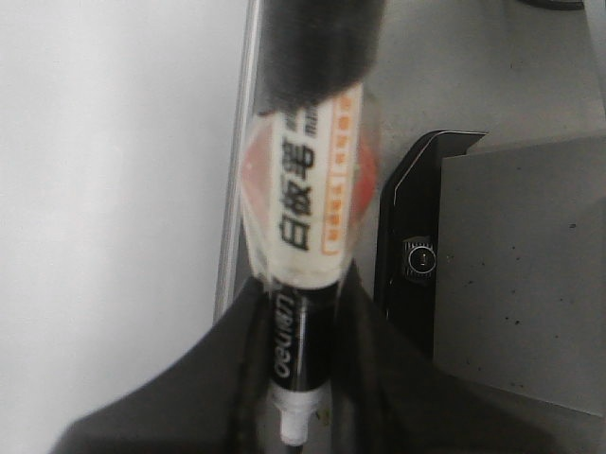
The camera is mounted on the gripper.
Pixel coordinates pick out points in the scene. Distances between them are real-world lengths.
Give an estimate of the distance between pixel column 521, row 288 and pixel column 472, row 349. It's about 5.4 inches.
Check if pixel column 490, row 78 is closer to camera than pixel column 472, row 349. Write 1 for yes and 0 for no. 0
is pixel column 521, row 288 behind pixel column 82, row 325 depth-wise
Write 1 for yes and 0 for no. 1
